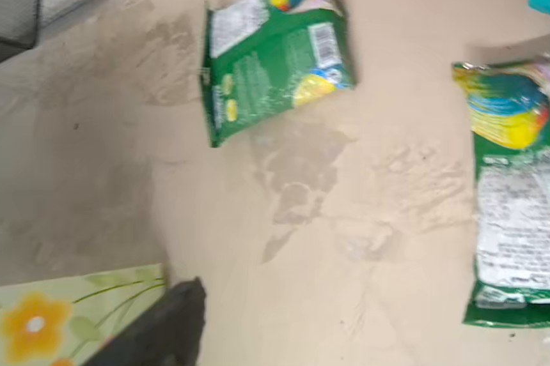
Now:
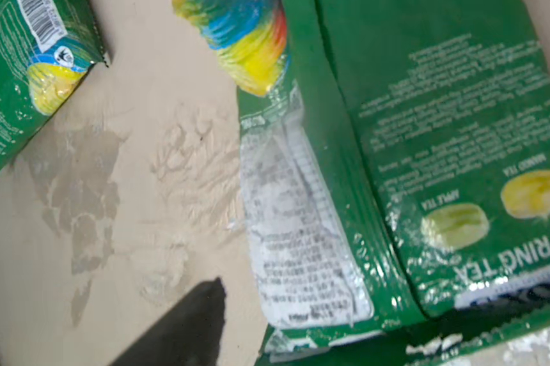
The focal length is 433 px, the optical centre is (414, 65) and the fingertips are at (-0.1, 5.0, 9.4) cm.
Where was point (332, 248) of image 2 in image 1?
out of view
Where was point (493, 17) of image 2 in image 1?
out of view
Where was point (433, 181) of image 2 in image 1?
out of view
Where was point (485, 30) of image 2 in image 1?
out of view
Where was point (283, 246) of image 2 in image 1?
[522, 236]
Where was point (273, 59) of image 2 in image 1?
[533, 131]
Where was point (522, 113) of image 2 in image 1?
out of view
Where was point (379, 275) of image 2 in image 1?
out of view
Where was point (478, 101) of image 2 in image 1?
out of view
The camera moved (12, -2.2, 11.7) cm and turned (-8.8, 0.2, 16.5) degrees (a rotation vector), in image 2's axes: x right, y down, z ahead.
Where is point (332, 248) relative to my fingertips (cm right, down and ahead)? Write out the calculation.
Match in image 1: out of view, so can't triangulate
Estimated depth ≈ 12.9 cm
Right of the camera ≈ -2.5 cm
Down from the camera ≈ 5.1 cm
From the fingertips = (right, down, depth) - fingertips = (-2.5, 5.1, 12.9) - (-0.1, 5.0, 9.4) = (-2.4, 0.1, 3.5) cm
Between the fingers? no
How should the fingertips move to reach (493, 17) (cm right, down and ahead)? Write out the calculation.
Match in image 1: out of view, so can't triangulate
Estimated depth ≈ 12.1 cm
Right of the camera = (x - centre x) * depth / focal length = (493 - 414) * 12.1 / 433 = 2.2 cm
Down from the camera = (y - centre y) * depth / focal length = (17 - 65) * 12.1 / 433 = -1.3 cm
From the fingertips = (right, down, depth) - fingertips = (2.2, -1.3, 12.1) - (-0.1, 5.0, 9.4) = (2.3, -6.3, 2.7) cm
Between the fingers? no
